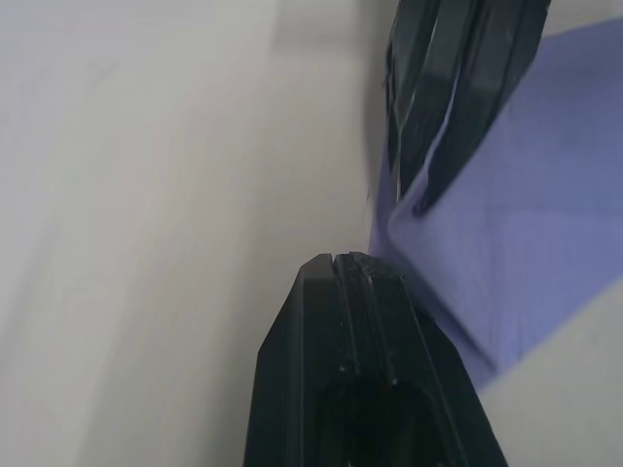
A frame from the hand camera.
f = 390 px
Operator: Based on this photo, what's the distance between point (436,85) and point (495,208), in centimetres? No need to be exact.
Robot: 4cm.
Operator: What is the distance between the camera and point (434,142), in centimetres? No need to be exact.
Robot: 9cm.
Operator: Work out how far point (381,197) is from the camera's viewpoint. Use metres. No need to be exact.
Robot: 0.11m.
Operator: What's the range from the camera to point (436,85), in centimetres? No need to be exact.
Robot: 8cm.
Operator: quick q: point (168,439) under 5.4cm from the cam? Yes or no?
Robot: No.
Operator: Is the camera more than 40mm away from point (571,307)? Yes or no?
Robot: Yes.
